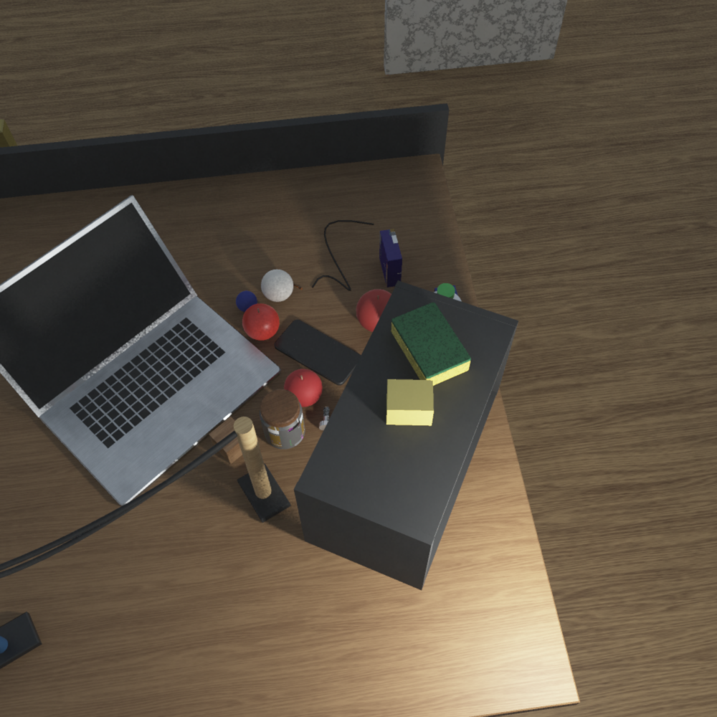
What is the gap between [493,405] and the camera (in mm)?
1377

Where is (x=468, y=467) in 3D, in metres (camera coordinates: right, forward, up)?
(0.184, 1.317, -0.183)

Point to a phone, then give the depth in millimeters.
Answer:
(317, 352), 1428 millimeters

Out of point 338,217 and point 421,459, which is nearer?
point 421,459

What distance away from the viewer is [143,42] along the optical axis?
2.911 meters

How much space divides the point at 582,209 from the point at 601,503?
38.39 inches

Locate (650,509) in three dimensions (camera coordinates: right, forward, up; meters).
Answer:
(0.725, 1.954, -0.374)

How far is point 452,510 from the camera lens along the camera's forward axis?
1.275 metres

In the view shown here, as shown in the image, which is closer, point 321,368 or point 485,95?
point 321,368

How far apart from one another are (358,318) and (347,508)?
468 millimetres

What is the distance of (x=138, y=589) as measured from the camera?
1.217 meters

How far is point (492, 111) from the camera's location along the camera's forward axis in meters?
2.700

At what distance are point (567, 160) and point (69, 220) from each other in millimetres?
1641

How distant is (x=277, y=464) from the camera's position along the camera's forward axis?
52.13 inches

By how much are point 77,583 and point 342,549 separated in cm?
41.7

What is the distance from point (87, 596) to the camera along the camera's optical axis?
47.76 inches

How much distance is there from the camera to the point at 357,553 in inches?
46.92

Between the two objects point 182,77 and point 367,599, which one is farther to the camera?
point 182,77
